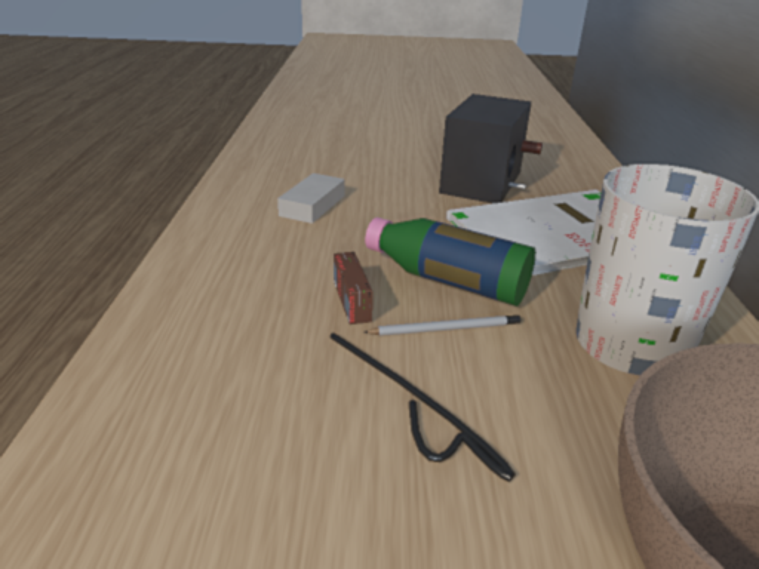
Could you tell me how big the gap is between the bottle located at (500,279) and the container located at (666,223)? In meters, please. around 0.046 meters
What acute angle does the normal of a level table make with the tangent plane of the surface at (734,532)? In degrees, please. around 90°
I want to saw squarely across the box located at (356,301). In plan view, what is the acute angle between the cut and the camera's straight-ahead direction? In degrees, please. around 76°
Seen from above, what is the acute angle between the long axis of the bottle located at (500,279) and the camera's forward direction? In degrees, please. around 62°
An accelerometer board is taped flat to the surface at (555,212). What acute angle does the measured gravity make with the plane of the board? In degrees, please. around 90°
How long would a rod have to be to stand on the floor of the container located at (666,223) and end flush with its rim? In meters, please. around 0.123 meters
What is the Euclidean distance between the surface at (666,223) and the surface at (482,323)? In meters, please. around 0.156 meters
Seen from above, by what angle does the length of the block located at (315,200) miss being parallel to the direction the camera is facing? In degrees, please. around 21°
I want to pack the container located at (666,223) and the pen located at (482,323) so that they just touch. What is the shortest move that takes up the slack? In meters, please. around 0.042 meters
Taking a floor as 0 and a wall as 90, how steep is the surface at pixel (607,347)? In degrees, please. around 86°
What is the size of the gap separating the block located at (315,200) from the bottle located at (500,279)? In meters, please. around 0.090 meters
